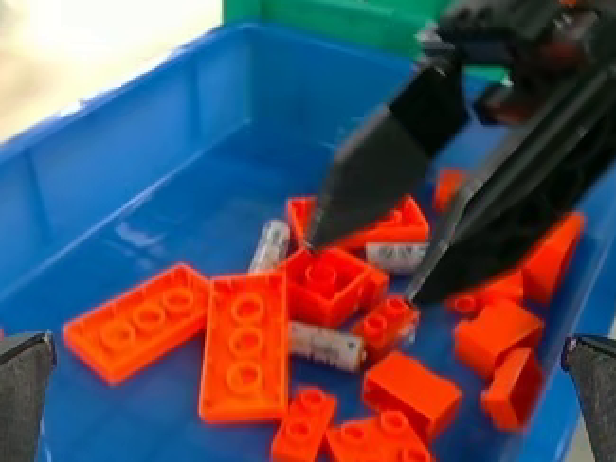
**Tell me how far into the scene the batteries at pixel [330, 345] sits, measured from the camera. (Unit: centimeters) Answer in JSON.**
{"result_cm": 26.5}

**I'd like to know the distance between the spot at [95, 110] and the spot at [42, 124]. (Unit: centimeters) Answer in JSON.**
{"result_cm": 2.5}

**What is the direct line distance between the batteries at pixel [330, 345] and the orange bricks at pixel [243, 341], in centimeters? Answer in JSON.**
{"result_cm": 3.1}

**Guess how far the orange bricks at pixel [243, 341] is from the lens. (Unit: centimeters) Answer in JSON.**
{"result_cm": 25.7}

